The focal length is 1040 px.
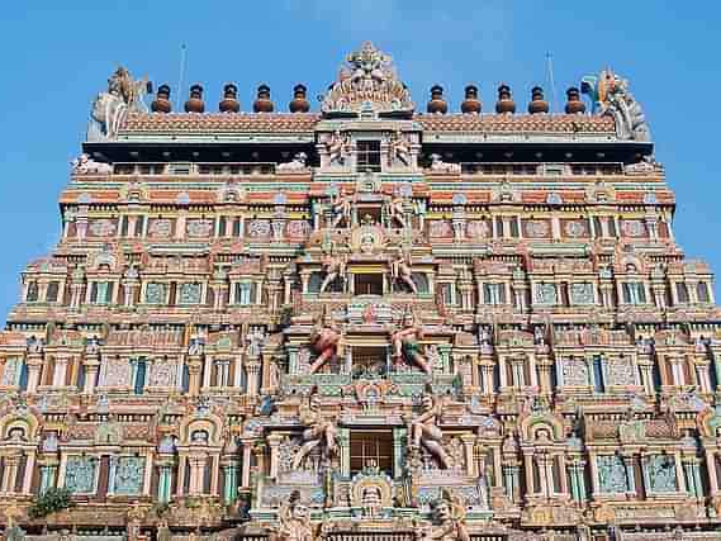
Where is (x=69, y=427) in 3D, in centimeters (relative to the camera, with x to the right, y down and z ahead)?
(-977, 527, 3485)

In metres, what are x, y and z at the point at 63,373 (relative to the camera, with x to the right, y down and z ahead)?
(-10.59, 3.67, 37.11)

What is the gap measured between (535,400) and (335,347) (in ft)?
23.5

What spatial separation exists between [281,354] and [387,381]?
6239mm

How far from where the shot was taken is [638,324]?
1524 inches

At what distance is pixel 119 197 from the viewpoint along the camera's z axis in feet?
144

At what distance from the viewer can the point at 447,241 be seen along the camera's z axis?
140ft

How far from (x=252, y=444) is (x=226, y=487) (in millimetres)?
1595

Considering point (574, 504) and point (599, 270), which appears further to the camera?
point (599, 270)

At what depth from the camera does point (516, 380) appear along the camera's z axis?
37.0 metres

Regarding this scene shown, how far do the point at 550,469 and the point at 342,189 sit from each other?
15363mm

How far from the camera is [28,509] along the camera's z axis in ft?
107

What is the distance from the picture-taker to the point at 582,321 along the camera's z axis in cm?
3892

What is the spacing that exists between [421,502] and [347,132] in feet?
69.1

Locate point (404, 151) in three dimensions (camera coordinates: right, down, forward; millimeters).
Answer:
(1928, -5178, 45014)

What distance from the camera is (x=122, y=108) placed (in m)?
48.8

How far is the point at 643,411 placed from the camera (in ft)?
117

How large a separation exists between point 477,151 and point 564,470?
18527 mm

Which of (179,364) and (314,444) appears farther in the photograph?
(179,364)

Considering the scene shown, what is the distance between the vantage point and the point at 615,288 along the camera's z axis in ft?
132

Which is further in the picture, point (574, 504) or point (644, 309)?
point (644, 309)
